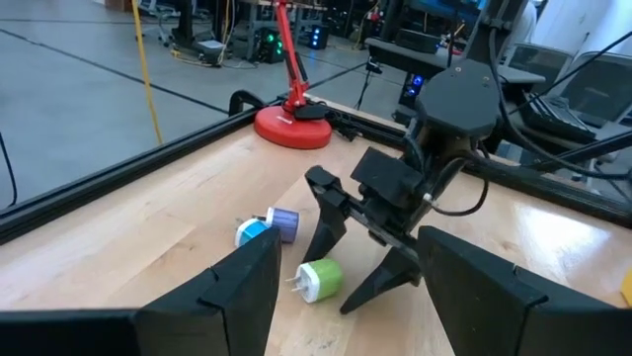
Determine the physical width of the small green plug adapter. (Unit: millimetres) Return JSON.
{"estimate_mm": 44}
